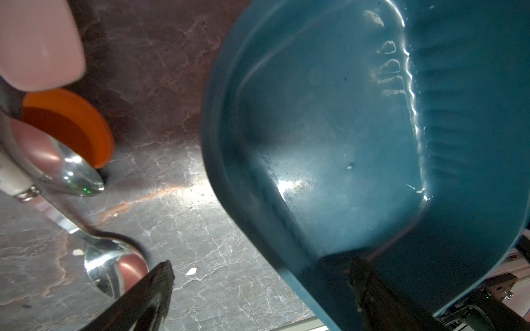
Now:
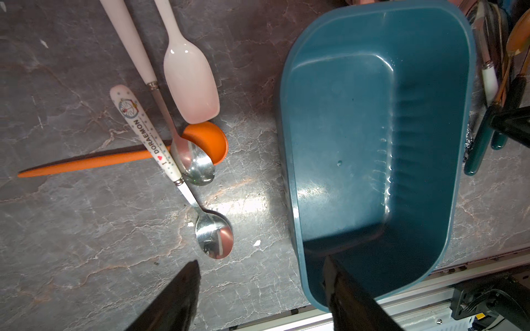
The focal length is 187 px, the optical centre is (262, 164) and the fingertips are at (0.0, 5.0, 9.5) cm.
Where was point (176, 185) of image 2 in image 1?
[21, 200]
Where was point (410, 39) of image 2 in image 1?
out of view
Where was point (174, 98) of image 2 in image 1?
out of view
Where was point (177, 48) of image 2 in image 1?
out of view
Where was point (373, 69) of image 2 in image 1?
[374, 17]
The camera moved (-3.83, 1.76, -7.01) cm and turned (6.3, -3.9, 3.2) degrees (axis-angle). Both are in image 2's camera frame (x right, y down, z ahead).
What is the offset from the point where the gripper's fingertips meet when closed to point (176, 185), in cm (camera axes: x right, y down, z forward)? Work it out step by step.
Same point in image 1: (21, 200)
Lens distortion: small
Without the rotation = (21, 200) rotated by (-6.3, 3.9, -3.2) degrees = (49, 231)
Parallax in x = 49 − 176 = -127 px
Pixels from centre = 49 − 262 = -213 px
Depth = (focal length × move right − pixels from centre × move ahead) ÷ parallax = (187 × (-3.83) − (-213) × (-7.01)) ÷ (-127) = (-716.21 − 1493.13) ÷ (-127) = -2209.34 ÷ (-127) = 17.4 cm
Right of the camera ≈ -8.0 cm
Down from the camera ≈ 1.8 cm
Offset = (right, down, depth) − fingertips = (-8.0, 1.8, 17.4) − (0.0, 5.0, 9.5) = (-8.0, -3.2, 7.9) cm
Between the fingers? no
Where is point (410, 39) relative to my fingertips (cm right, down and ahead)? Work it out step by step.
Same point in image 1: out of view, so can't triangulate
Estimated depth ≈ 16.4 cm
Right of the camera ≈ 13.1 cm
Down from the camera ≈ -10.4 cm
Offset = (right, down, depth) − fingertips = (13.1, -10.4, 16.4) − (0.0, 5.0, 9.5) = (13.1, -15.4, 6.9) cm
Between the fingers? no
